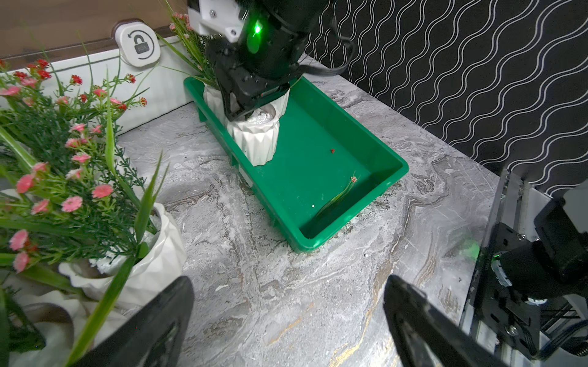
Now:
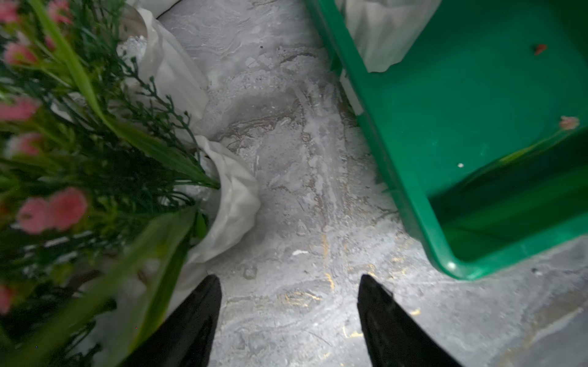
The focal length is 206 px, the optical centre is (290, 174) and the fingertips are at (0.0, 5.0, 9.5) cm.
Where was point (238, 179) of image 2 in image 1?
[172, 229]
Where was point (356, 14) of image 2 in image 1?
[239, 137]
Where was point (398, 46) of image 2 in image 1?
[265, 152]
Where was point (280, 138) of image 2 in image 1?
[201, 208]
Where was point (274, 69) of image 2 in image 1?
[195, 168]
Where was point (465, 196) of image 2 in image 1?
[319, 222]
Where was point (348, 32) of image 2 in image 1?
[237, 145]
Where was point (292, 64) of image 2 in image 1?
[207, 165]
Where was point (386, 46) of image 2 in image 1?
[259, 152]
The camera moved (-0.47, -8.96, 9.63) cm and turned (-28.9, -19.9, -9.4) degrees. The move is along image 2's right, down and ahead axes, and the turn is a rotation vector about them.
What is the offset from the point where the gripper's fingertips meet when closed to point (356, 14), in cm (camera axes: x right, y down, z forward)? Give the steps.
In image 1: (239, 137)
Lens distortion: small
Corrected for the turn = (239, 137) rotated by (28.9, 19.9, 9.4) degrees = (328, 5)
Parallax in x = 328 - 356 = -28 px
Pixels from centre = 328 - 290 = 38 px
Depth = (focal length * move right - pixels from centre * move ahead) / parallax = (206 * (-0.47) - 38 * 9.63) / (-28) = (-96.82 - 365.94) / (-28) = -462.76 / (-28) = 16.5 cm
Right of the camera: about 5.3 cm
Down from the camera: about -12.0 cm
Offset = (right, down, depth) - fingertips = (5.3, -12.0, 16.5) - (0.0, 5.0, 9.5) = (5.3, -17.0, 7.0) cm
Between the fingers? no
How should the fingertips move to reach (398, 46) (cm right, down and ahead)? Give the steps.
In image 1: (265, 152)
Lens distortion: small
Corrected for the turn = (265, 152) rotated by (28.9, 19.9, 9.4) degrees = (357, 29)
Parallax in x = 357 - 398 = -41 px
Pixels from centre = 357 - 290 = 67 px
Depth = (focal length * move right - pixels from centre * move ahead) / parallax = (206 * (-0.47) - 67 * 9.63) / (-41) = (-96.82 - 645.21) / (-41) = -742.03 / (-41) = 18.1 cm
Right of the camera: about 9.5 cm
Down from the camera: about -10.6 cm
Offset = (right, down, depth) - fingertips = (9.5, -10.6, 18.1) - (0.0, 5.0, 9.5) = (9.5, -15.6, 8.6) cm
Between the fingers? no
